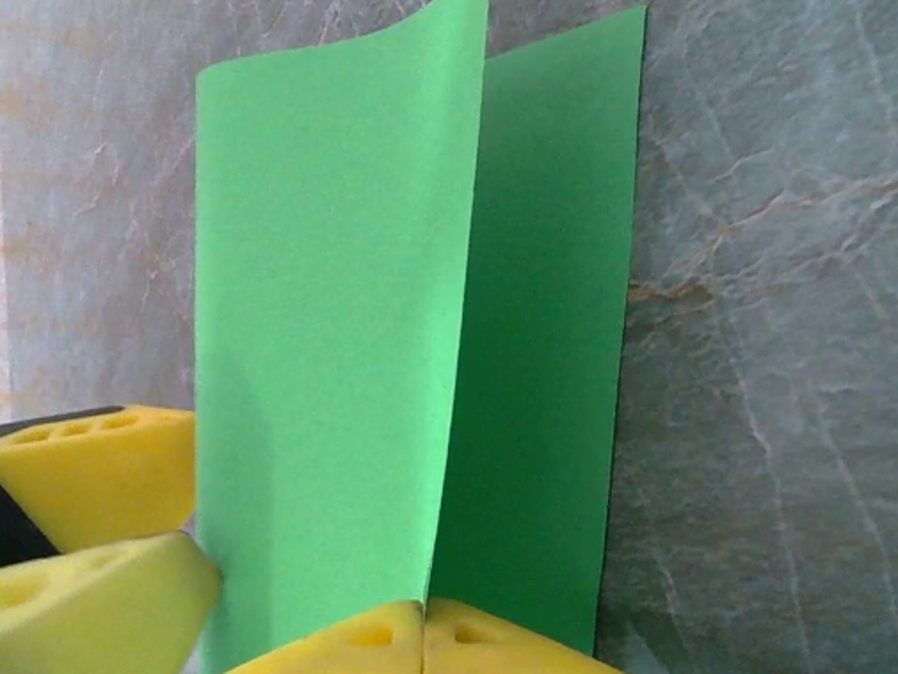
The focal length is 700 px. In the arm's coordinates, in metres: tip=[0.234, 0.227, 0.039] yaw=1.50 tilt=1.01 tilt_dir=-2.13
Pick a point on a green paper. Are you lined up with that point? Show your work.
Green paper: pixel (520, 548)
Where the gripper would land if lowered vertically: (534, 603)
Offset right in the image ≈ -0.004 m
Offset up in the image ≈ 0.008 m
Image right, in the arm's axes = (cos(yaw), sin(yaw)) = (cos(1.50), sin(1.50)) = (0.071, 0.997)
Image up, in the arm's axes = (-sin(yaw), cos(yaw)) = (-0.997, 0.071)
Move = offset right * image right + offset up * image up = -0.004 * (0.071, 0.997) + 0.008 * (-0.997, 0.071) = (-0.008, -0.003) m
Goal = tip + move = (0.234, 0.227) + (-0.008, -0.003) = (0.226, 0.224) m
Length of the move = sqrt((-0.008)^2 + (-0.003)^2) = 0.009 m
Lined up (within 0.02 m)? 0.009 < 0.02, so yes
